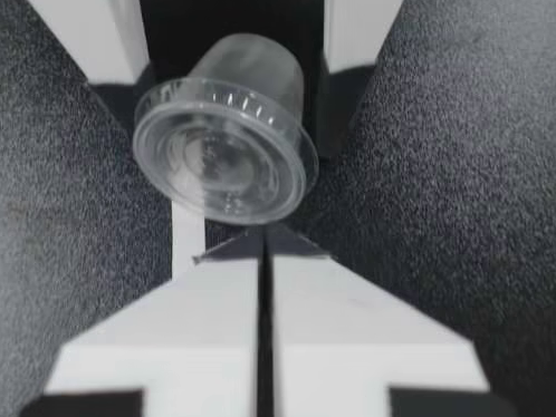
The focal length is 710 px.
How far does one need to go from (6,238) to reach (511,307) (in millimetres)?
142

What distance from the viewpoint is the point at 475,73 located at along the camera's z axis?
214mm

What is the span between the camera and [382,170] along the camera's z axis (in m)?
0.21

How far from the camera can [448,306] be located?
195 millimetres

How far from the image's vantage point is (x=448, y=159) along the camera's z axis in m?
0.21

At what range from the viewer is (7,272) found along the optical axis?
196 millimetres

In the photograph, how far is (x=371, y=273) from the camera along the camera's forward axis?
197 millimetres

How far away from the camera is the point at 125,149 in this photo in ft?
0.68

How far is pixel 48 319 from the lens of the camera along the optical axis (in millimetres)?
192

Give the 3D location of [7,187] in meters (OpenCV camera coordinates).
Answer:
(-0.078, -0.006, 0.202)

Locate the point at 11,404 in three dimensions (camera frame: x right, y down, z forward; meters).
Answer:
(-0.071, 0.052, 0.186)

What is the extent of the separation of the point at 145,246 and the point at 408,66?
0.09m

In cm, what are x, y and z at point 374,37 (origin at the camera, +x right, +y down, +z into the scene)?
(1.8, -3.2, 13.3)

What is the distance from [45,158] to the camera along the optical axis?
20.5 centimetres

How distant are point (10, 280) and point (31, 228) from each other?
0.052ft

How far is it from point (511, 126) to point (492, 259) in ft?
0.13

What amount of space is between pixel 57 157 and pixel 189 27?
0.06 meters

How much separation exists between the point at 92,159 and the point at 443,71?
0.350 ft
